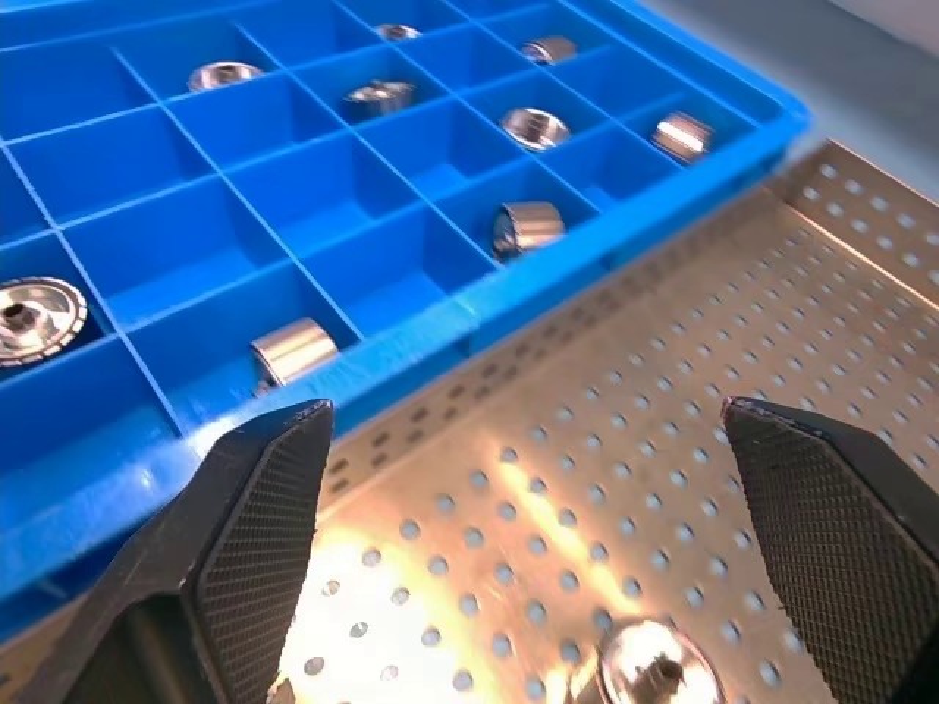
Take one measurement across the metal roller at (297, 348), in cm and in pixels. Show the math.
Real span ≈ 2.4 cm
Endpoints: (259, 367), (328, 335)
Span in pixels = √((328 - 259)² + (367 - 335)²) = 76 px
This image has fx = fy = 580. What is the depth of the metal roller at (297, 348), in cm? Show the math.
Depth = focal length · real span / span in pixels = 580 · 2.4 / 76 = 18.3 cm
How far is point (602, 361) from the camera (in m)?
0.250
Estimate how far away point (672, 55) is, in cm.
30.1
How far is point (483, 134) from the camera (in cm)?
27.2
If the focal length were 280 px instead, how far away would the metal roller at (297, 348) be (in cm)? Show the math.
Depth = focal length · real span / span in pixels = 280 · 2.4 / 76 = 8.8 cm
